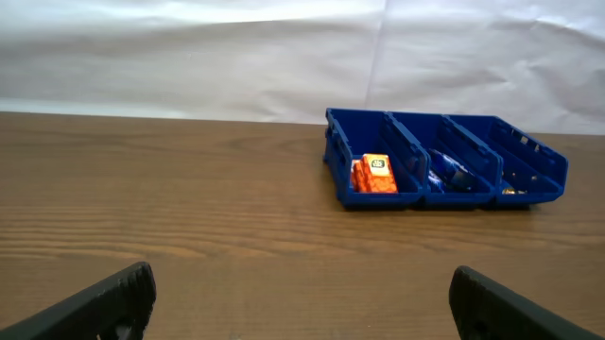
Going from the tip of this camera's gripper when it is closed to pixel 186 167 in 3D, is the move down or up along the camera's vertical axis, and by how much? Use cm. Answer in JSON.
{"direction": "up", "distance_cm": 4.1}

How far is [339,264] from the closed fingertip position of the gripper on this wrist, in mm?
236

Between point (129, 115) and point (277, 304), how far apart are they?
18.91 inches

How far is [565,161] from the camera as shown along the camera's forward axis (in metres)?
0.390

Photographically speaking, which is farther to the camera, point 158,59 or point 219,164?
point 158,59

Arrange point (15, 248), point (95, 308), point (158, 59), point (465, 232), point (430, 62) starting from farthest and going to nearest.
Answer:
point (430, 62) → point (158, 59) → point (465, 232) → point (15, 248) → point (95, 308)

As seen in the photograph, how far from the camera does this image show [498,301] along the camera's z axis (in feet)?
0.232

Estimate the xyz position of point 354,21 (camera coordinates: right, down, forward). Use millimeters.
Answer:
(100, -257, 524)

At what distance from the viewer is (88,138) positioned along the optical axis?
0.495m

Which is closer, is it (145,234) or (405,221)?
(145,234)

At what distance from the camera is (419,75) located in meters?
0.585

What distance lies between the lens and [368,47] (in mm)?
549

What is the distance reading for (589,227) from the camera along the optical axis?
40.8 cm

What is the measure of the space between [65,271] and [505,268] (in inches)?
17.68

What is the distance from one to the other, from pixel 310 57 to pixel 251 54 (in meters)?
0.104

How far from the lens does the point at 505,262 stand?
34.2 centimetres

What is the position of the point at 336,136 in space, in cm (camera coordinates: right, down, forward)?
(5.4, -4.6, 41.4)

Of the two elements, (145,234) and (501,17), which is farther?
(501,17)

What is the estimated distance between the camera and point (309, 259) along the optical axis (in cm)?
32.2

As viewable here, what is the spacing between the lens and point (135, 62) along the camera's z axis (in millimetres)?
529

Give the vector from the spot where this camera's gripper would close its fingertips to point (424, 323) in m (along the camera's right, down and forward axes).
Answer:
(0.114, 0.100, 0.174)

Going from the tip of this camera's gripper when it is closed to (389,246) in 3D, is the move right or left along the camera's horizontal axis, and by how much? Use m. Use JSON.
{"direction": "right", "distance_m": 0.107}

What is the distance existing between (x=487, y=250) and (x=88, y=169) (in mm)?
526

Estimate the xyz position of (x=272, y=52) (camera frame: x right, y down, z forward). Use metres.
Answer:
(-0.041, -0.209, 0.540)

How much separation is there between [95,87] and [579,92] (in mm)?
960

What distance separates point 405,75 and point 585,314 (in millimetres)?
438

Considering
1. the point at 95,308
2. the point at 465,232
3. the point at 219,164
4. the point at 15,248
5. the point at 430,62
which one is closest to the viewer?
the point at 95,308
